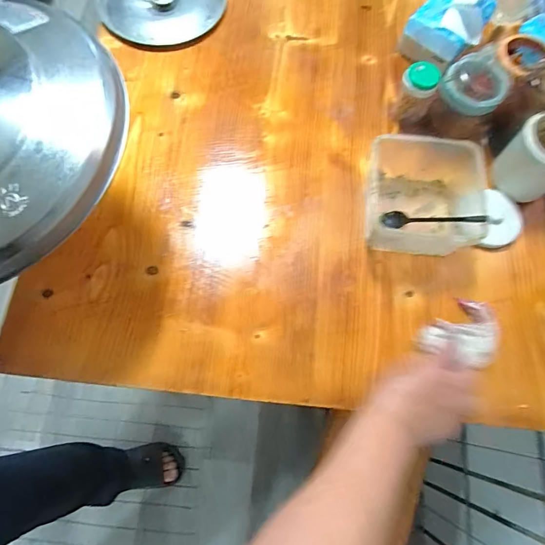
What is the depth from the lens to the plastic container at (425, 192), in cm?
51.8
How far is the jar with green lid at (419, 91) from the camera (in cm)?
57.6
